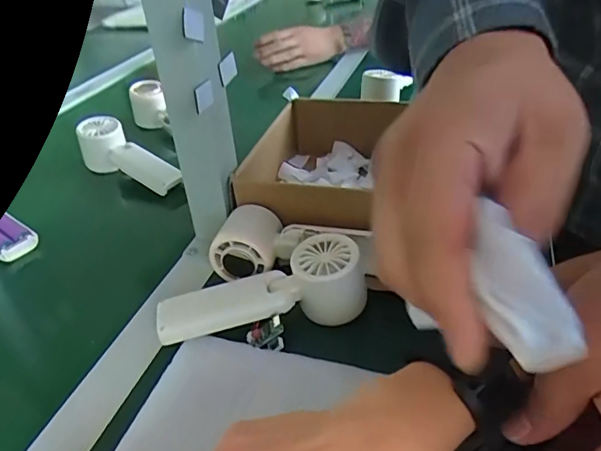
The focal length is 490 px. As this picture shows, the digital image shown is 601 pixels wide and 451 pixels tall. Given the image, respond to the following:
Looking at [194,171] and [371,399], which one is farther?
[194,171]

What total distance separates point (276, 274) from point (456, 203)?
0.755ft

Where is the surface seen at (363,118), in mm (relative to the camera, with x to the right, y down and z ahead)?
(77, -129, 589)

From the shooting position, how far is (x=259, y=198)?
0.445 meters

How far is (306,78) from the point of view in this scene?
0.965m

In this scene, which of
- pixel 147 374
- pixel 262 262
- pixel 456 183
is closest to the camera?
pixel 456 183

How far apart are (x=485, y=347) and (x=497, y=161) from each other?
2.84 inches

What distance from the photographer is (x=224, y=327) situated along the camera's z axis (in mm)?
373

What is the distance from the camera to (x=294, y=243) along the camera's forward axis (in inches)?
16.77

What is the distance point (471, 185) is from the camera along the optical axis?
0.604 feet

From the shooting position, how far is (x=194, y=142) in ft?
1.423

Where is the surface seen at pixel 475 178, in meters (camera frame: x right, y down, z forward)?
(0.066, -0.018, 0.184)

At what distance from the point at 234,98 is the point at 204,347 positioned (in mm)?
727

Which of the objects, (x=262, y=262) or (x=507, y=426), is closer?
(x=507, y=426)

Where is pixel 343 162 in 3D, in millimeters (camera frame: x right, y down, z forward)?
(51, -75, 579)

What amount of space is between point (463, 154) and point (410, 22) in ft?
0.491

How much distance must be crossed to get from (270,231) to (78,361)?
2.429 ft

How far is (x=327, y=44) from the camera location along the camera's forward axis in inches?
38.19

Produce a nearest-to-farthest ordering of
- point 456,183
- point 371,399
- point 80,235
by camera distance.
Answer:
1. point 456,183
2. point 371,399
3. point 80,235

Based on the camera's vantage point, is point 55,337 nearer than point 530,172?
No

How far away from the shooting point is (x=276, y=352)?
1.203ft

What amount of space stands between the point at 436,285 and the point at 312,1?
143.6cm

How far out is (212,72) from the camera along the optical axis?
0.410m
